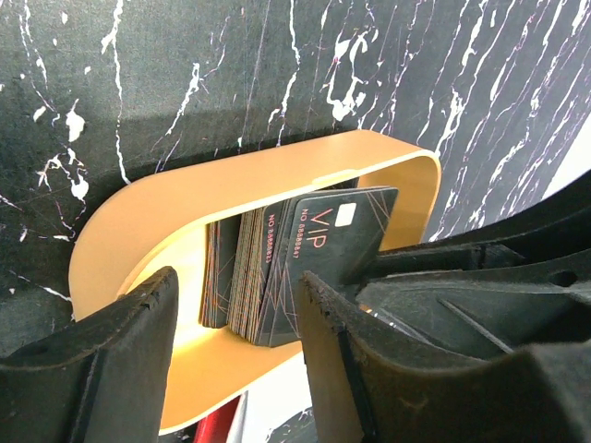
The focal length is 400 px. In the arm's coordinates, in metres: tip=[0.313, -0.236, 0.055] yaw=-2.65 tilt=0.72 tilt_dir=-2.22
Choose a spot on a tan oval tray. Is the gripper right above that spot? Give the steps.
Tan oval tray: pixel (144, 231)
Going straight down, the gripper lands at: (191, 235)
Offset right in the image ≈ -0.030 m
Offset up in the image ≈ 0.030 m
Image right, in the arm's axes = (cos(yaw), sin(yaw)) = (cos(-2.65), sin(-2.65)) = (-0.882, -0.472)
Image up, in the arm's axes = (-sin(yaw), cos(yaw)) = (0.472, -0.882)
Move = offset right * image right + offset up * image up = -0.030 * (-0.882, -0.472) + 0.030 * (0.472, -0.882) = (0.041, -0.012) m
Goal = tip + move = (0.313, -0.236) + (0.041, -0.012) = (0.354, -0.248) m
Distance to move = sqrt(0.041^2 + (-0.012)^2) = 0.043 m
Lined up (within 0.02 m)? 0.043 >= 0.02, so no
